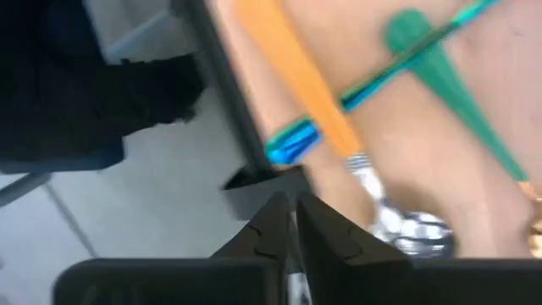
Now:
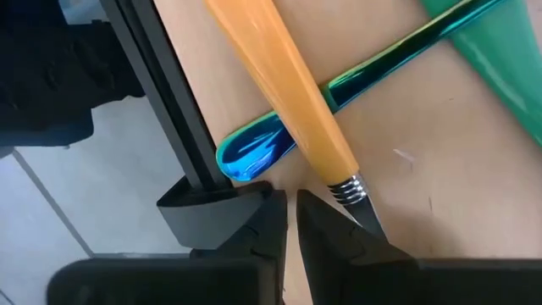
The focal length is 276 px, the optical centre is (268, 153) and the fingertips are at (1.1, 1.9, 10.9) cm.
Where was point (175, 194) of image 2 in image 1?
[235, 179]
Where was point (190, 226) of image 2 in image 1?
[246, 202]
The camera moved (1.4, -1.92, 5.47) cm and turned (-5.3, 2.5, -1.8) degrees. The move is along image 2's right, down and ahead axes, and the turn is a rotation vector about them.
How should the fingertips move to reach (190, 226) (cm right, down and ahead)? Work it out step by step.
Match in image 1: (246, 202)
Lens distortion: small
Corrected for the turn = (246, 202) rotated by (5.3, -2.5, 1.8) degrees = (233, 175)
Disparity in y = 175 - 226 = -51 px
Pixels from centre = 175 - 153 = 22 px
Depth = (focal length × move down - pixels from centre × move ahead) / disparity = (276 × (-1.92) - 22 × 5.47) / (-51) = (-529.92 - 120.34) / (-51) = -650.26 / (-51) = 12.8 cm
Right of the camera = (x - centre x) × depth / focal length = (190 - 268) × 12.8 / 276 = -3.6 cm
Down from the camera = (y - centre y) × depth / focal length = (226 - 153) × 12.8 / 276 = 3.4 cm
Offset = (right, down, depth) - fingertips = (-3.6, 3.4, 12.8) - (1.1, 1.9, 10.9) = (-4.7, 1.5, 1.9) cm
Between the fingers? no
